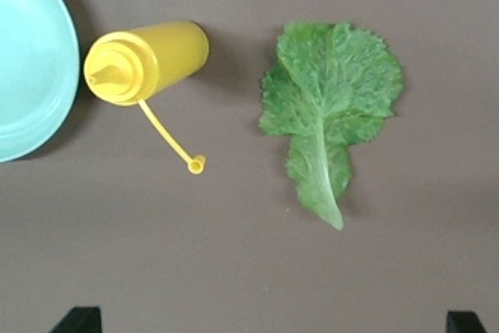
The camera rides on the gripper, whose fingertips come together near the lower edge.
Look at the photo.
The alignment correction needed for the green lettuce leaf at x=333, y=87 in the tool frame is 26 millimeters right and 42 millimeters up.
The sideways and vertical offset from the gripper's axis to the yellow squeeze bottle at x=130, y=64 is 102 millimeters left and 66 millimeters up.
Projected onto the approach axis, the distance from the fingertips to the green lettuce leaf at x=333, y=87 comes to 331 millimeters.
